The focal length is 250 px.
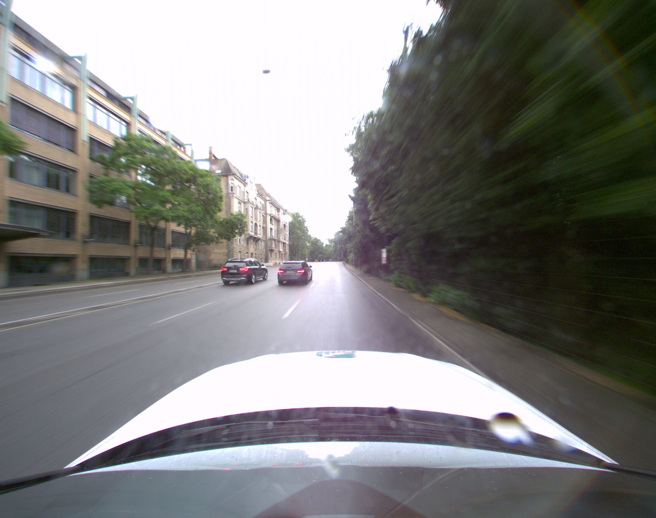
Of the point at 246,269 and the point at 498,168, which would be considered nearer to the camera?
the point at 498,168

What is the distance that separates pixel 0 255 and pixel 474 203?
30.4 m

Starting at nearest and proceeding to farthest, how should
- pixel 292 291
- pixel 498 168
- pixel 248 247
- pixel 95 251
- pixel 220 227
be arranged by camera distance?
pixel 498 168 → pixel 292 291 → pixel 95 251 → pixel 220 227 → pixel 248 247

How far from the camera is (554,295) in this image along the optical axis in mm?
4074

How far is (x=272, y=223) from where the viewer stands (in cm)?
7480

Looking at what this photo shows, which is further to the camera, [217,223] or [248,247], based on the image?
[248,247]

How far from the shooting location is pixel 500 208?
3.57 m

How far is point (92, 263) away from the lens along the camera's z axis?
26.2 m

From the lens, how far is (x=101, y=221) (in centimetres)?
2656

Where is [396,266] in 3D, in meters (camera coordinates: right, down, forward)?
(3.10, 0.44, 11.90)

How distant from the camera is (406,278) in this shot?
9.91m

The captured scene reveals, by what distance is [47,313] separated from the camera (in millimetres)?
7388

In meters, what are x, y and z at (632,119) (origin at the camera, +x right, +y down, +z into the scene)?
(1.94, -0.88, 1.59)

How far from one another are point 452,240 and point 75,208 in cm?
3322

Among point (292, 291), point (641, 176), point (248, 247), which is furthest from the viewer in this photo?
point (248, 247)

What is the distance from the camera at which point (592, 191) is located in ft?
6.26

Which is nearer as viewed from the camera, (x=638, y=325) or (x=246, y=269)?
(x=638, y=325)

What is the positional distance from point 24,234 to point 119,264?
12.4 metres

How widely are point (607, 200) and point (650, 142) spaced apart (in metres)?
0.40

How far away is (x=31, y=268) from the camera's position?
23.8 metres

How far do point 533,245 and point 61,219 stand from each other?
3397 cm

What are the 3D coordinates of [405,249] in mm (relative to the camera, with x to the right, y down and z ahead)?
(2357, -262, 7909)

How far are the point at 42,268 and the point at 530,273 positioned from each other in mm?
37656
